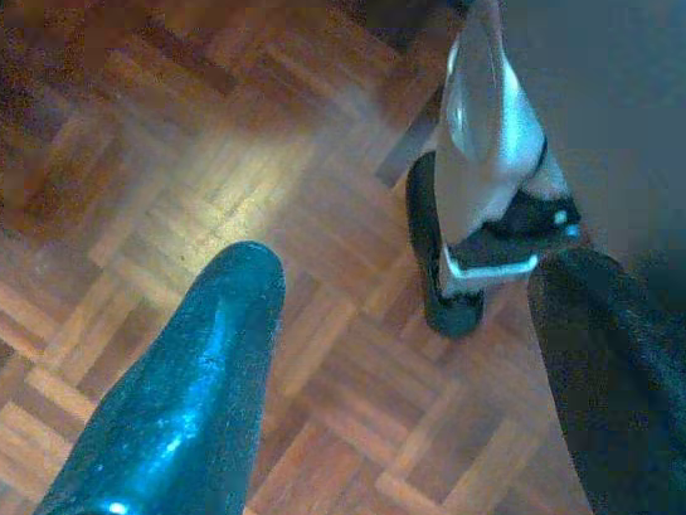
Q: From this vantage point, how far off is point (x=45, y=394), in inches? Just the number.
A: 22.4
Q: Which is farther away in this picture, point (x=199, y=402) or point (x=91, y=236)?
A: point (x=91, y=236)
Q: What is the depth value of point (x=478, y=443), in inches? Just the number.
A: 22.3
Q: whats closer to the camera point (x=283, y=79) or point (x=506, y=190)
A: point (x=506, y=190)
